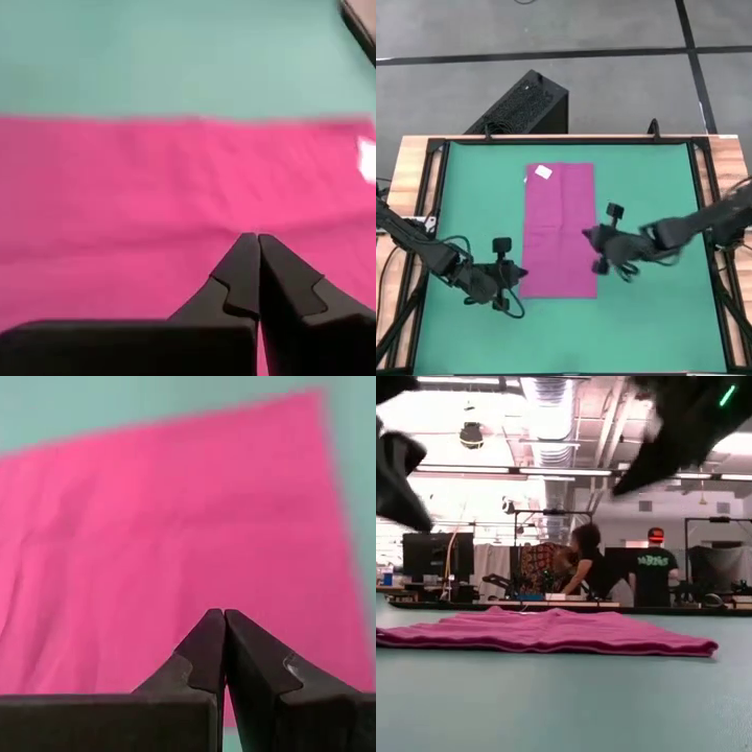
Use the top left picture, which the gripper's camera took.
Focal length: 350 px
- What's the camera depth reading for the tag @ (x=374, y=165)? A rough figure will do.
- 39 cm.
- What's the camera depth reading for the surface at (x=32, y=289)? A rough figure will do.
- 24 cm.
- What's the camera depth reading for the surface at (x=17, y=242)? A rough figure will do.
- 25 cm.
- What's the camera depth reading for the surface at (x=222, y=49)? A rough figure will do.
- 45 cm.
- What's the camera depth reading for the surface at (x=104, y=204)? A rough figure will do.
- 29 cm.
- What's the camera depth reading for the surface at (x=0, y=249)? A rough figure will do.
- 25 cm.
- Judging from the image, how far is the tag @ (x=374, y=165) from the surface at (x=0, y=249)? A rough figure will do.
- 38 cm.
